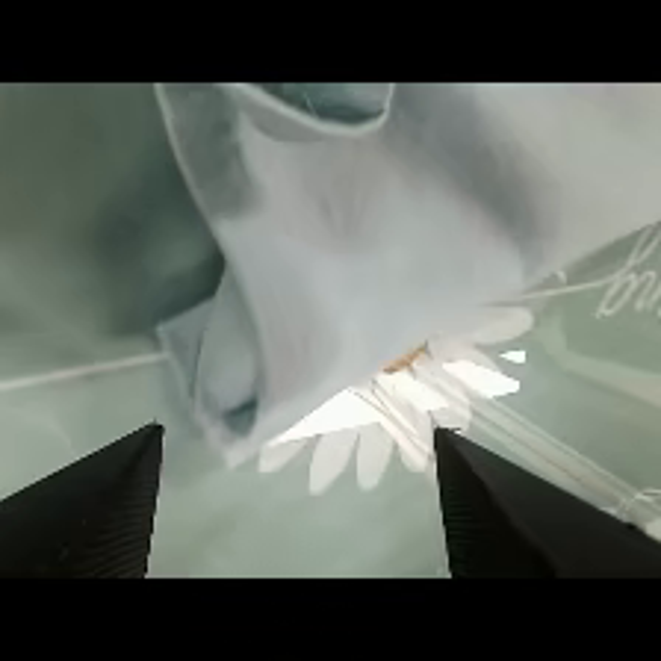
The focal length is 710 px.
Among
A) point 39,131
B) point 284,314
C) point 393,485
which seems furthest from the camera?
point 393,485

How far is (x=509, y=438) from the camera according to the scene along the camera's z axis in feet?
0.900

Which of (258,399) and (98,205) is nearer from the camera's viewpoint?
(98,205)

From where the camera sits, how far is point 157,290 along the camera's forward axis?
7.19 inches

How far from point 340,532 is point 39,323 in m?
0.130

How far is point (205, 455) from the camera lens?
207 mm

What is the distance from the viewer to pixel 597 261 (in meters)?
0.263

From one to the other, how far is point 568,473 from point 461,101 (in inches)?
6.73

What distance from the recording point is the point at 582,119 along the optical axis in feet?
0.772

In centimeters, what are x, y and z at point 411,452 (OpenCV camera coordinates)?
(3.7, 3.9, 25.1)

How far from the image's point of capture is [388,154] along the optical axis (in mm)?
202

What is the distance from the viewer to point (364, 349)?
0.733 ft

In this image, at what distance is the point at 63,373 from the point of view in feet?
0.584

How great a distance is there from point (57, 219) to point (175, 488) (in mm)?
85

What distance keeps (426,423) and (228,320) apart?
90 millimetres

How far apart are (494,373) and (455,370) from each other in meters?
0.019

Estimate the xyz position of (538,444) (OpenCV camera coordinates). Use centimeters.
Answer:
(9.3, 4.1, 28.5)

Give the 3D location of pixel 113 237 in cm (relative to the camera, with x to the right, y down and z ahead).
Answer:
(-4.7, -2.5, 17.2)

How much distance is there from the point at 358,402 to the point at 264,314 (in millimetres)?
50

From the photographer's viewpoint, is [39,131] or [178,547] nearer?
[39,131]

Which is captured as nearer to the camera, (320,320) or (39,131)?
(39,131)

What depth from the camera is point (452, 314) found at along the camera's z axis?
236 millimetres

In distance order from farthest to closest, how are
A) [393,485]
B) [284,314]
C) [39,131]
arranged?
[393,485], [284,314], [39,131]
